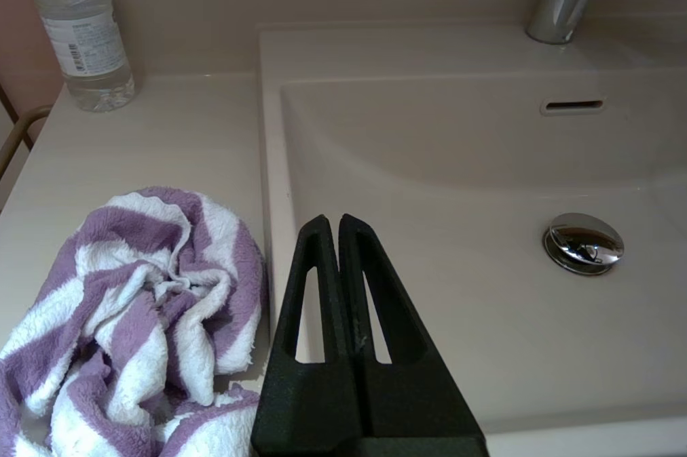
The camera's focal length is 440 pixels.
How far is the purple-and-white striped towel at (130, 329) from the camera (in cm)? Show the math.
Physical size ≈ 12.7 cm
Opposite edges: (15, 329), (255, 331)
Size in the image = √((255 - 15)² + (331 - 329)²) = 240 px
Distance = focal length · physical size / size in the image = 440 · 12.7 / 240 = 23.3 cm
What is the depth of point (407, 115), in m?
0.445
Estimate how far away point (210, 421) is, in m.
0.197
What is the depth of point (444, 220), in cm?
44.6
